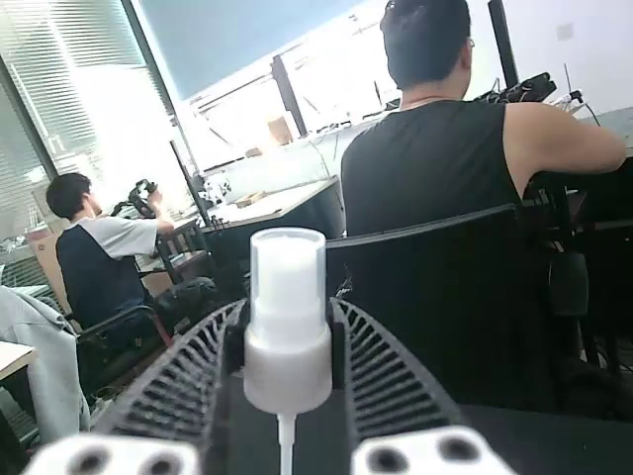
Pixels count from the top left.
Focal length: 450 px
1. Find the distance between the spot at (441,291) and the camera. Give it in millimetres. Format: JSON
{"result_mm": 700}
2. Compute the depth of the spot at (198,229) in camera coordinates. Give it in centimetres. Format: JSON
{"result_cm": 226.5}
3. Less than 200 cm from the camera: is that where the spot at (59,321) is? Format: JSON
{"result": true}
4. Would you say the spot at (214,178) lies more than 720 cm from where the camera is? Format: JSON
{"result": false}
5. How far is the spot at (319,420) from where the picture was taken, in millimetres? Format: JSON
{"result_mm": 581}
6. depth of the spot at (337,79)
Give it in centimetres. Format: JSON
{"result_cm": 240.0}
